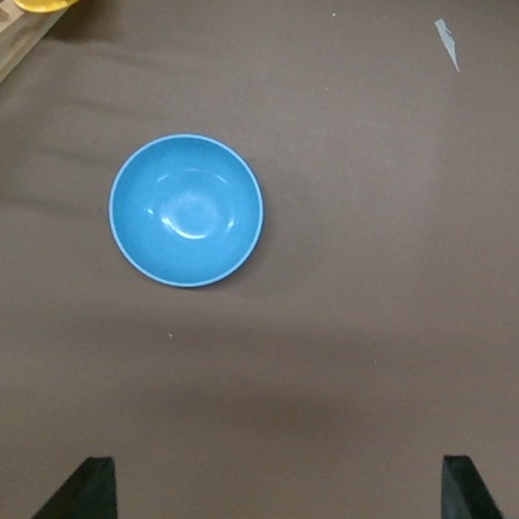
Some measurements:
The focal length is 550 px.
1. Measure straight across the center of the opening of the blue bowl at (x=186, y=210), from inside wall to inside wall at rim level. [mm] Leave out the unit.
120
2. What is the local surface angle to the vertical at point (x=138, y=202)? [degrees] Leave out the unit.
44
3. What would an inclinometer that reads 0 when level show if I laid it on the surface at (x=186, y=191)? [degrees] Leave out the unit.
13
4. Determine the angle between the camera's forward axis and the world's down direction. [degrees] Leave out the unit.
4
